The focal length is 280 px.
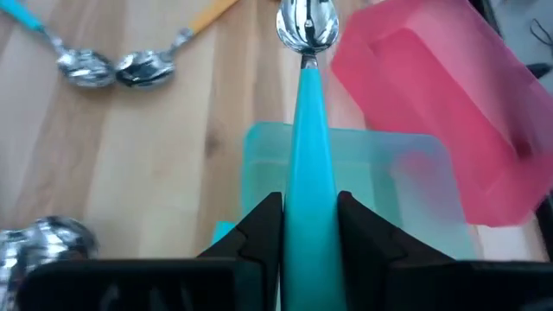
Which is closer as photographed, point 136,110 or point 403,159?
point 136,110

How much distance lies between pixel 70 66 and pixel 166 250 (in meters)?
0.179

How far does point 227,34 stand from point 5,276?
0.280m

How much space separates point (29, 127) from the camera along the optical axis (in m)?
0.229

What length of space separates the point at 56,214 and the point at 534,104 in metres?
0.511

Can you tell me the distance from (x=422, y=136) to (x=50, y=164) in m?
0.318

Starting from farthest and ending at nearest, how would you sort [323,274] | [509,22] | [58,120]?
[509,22] → [58,120] → [323,274]

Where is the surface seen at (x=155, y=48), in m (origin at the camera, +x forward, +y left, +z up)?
(0.284, 0.127, 0.111)

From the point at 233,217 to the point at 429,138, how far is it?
0.191 meters

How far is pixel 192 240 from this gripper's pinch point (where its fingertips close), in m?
0.159

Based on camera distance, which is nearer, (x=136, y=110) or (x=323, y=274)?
(x=323, y=274)

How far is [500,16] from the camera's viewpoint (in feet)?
1.466

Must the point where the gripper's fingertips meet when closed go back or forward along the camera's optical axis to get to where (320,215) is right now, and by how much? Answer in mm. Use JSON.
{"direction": "back", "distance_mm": 24}

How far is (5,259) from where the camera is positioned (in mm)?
184

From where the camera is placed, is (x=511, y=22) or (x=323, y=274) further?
(x=511, y=22)

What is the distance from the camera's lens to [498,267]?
0.115ft

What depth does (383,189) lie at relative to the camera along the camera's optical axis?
299 mm

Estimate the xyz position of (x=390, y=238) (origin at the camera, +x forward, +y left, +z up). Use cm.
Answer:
(6.8, -2.7, -2.0)

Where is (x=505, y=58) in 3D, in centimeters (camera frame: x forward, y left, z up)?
(34.4, -27.9, 12.3)

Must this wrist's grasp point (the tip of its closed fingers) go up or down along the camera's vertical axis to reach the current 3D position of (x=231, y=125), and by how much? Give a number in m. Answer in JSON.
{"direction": "up", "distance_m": 0.050}

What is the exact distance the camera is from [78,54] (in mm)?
247

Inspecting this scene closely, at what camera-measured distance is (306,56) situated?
150 mm

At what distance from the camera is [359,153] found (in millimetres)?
293

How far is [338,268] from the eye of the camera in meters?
0.077

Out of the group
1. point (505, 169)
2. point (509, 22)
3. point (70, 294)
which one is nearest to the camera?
point (70, 294)

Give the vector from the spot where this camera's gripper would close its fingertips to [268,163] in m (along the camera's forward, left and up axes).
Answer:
(0.166, 0.022, 0.012)

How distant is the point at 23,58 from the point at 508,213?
1.514 ft
